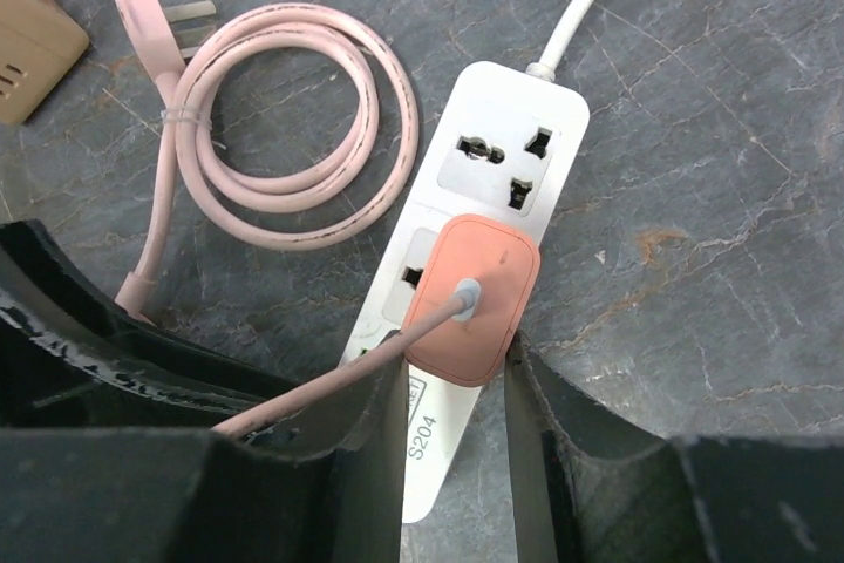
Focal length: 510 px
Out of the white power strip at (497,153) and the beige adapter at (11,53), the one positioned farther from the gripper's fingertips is the beige adapter.
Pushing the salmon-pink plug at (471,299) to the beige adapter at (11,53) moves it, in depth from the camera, farther
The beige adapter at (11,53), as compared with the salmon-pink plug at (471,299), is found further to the left in the image.
